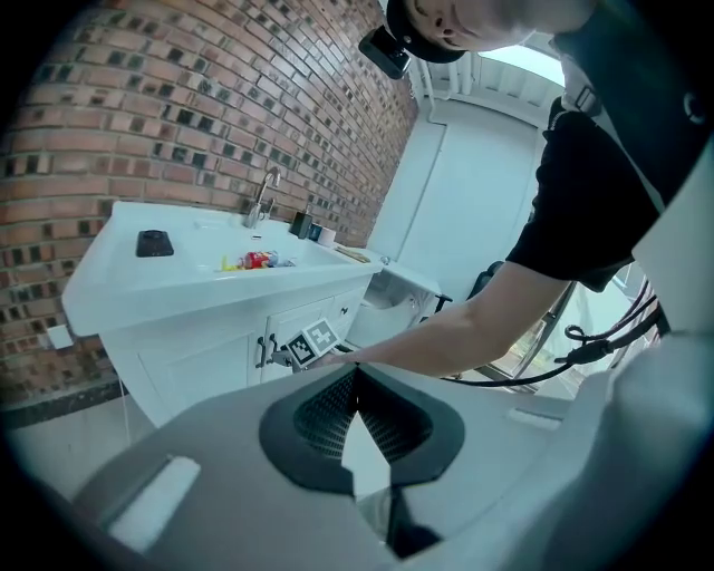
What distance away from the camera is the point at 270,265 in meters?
0.630

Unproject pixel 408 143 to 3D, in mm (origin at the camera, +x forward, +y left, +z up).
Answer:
(1464, -562, 1516)

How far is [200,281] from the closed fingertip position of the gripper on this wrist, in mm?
236

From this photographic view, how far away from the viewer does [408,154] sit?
1.491m

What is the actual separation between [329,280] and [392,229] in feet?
4.636

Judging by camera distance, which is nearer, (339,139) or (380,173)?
(339,139)

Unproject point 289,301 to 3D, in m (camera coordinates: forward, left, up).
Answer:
(0.437, 0.181, -0.048)

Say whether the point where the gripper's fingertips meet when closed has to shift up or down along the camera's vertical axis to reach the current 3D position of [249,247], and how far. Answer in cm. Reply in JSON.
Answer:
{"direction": "up", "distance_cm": 19.2}

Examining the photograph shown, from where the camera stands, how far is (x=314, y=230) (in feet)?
3.003

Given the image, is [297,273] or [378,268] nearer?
[297,273]

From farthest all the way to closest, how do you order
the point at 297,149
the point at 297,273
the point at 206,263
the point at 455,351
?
the point at 297,149 > the point at 206,263 > the point at 297,273 > the point at 455,351

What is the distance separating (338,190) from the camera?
1046 millimetres

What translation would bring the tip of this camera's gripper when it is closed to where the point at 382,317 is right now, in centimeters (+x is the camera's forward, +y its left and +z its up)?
(117.4, -18.9, -20.6)

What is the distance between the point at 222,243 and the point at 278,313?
328mm

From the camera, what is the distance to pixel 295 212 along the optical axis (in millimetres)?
849

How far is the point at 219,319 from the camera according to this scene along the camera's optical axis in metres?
0.269

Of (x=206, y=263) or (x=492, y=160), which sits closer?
(x=206, y=263)

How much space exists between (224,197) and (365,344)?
135.7 centimetres

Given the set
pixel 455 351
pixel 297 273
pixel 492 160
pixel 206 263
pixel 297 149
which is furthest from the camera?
pixel 492 160

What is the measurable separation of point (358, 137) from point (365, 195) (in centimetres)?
49.2

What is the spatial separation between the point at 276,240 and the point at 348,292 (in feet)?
1.304

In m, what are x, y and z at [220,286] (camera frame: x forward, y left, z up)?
(0.209, 0.200, -0.003)

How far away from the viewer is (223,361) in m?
0.316

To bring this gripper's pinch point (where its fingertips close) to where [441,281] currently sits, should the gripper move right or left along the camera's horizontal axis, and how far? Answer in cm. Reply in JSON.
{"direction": "right", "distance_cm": 81.3}

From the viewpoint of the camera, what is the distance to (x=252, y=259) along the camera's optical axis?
1.796 ft

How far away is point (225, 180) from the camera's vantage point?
47.8cm

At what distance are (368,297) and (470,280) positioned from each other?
98.1cm
